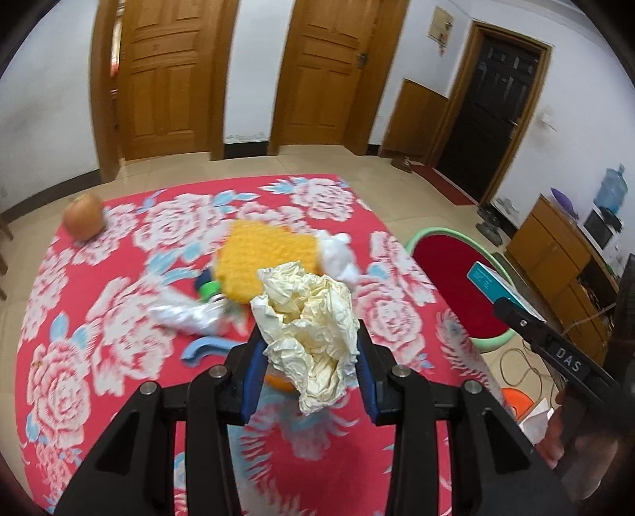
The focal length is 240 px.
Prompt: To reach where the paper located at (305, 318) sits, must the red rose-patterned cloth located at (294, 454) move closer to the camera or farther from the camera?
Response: closer

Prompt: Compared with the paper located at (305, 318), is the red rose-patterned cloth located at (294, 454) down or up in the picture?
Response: down

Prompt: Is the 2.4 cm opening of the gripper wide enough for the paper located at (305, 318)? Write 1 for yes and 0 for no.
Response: 0

